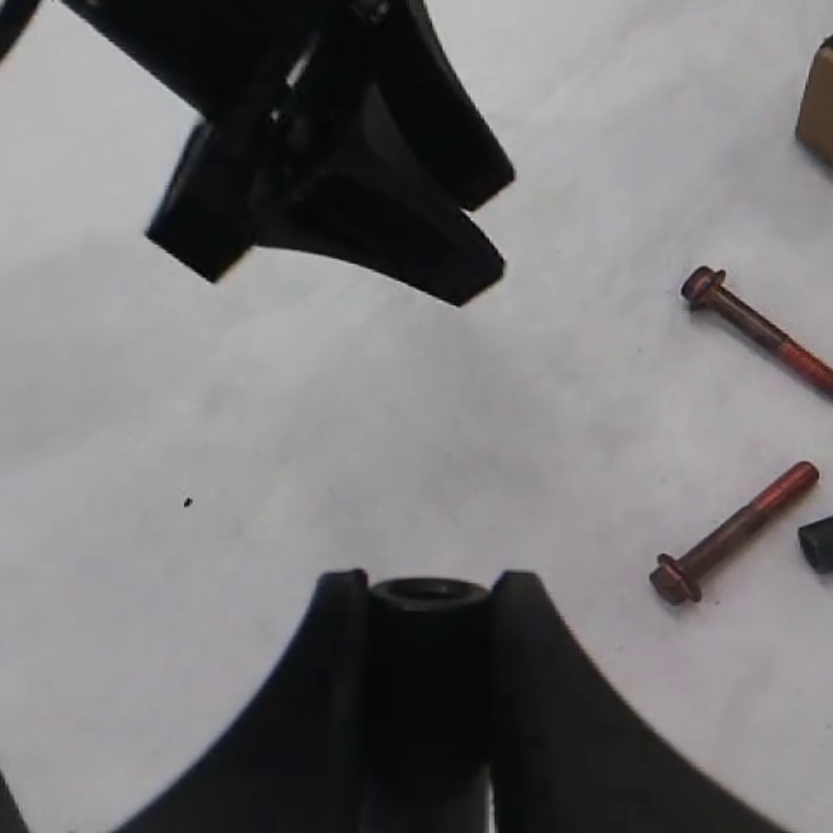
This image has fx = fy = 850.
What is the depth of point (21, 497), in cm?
39.9
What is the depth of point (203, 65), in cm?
20.4
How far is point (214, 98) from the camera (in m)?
0.21
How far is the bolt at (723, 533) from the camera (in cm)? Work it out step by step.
True size: about 6.4 cm
Endpoints: (662, 596), (782, 475)
Size in pixels = sqrt((782 - 662)^2 + (596 - 475)^2) = 170 px
Depth = focal length * true size / size in pixels = 850 * 6.4 / 170 = 32.0 cm
